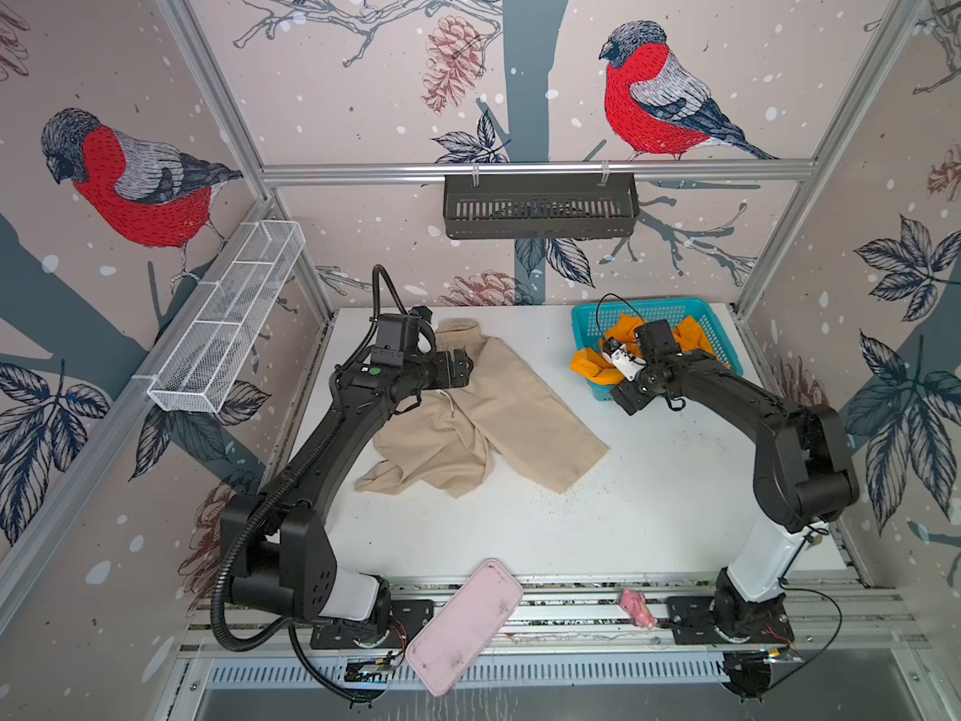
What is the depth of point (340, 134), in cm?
90.0
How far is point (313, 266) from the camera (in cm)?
115.1
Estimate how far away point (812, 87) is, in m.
0.840
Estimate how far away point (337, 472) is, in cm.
49.5
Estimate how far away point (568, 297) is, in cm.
124.1
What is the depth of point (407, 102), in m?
0.864
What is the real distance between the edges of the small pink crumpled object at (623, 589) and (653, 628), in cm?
7.0
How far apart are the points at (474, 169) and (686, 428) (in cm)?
73.4
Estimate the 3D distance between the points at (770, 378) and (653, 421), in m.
0.391
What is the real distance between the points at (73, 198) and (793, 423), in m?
0.964
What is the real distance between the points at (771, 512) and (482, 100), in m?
0.851
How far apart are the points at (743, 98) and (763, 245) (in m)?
0.383
